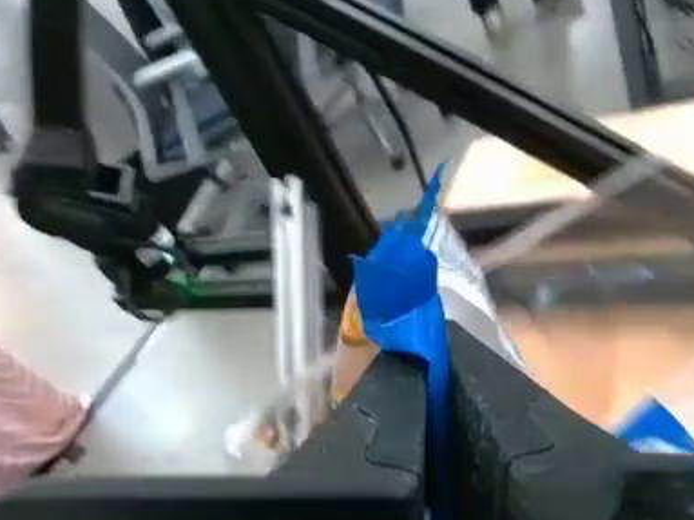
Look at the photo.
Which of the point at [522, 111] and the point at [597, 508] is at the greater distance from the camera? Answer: The point at [522, 111].
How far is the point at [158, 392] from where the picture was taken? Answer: 183.1 cm.
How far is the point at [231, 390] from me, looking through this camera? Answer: 168.1 cm.
